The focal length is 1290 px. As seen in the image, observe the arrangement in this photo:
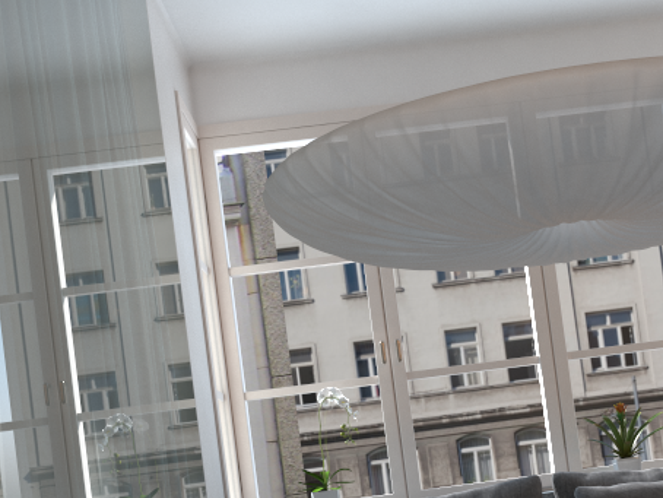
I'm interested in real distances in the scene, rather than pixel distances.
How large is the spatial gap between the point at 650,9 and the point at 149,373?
300cm

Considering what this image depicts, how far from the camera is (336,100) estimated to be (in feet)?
18.6

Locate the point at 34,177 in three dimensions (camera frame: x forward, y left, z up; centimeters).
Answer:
(276, 60, 14)

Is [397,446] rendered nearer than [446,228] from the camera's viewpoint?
No

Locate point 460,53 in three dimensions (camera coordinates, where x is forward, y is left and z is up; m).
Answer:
(5.68, -0.56, 0.83)

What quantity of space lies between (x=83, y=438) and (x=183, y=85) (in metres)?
2.88

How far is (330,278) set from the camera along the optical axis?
6355 centimetres

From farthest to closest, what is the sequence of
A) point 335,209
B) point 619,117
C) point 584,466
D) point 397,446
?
point 584,466
point 397,446
point 335,209
point 619,117

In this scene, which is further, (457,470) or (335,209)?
(457,470)

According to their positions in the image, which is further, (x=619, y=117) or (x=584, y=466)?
(x=584, y=466)

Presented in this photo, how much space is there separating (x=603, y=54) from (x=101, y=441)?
3410mm

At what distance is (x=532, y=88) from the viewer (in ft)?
8.14

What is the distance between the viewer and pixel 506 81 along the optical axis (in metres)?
2.50

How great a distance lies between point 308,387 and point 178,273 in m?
1.09

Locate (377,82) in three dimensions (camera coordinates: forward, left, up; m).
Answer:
(5.68, -0.20, 0.70)

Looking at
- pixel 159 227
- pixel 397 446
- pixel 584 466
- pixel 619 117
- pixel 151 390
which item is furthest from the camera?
pixel 584 466

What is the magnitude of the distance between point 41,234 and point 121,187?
3.30ft

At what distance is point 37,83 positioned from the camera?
2.93m

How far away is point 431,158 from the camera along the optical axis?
2625 millimetres

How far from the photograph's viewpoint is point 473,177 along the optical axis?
2654 millimetres

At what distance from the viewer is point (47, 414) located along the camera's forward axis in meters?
2.55

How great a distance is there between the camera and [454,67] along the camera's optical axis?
18.6 ft

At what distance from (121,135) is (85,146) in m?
0.55
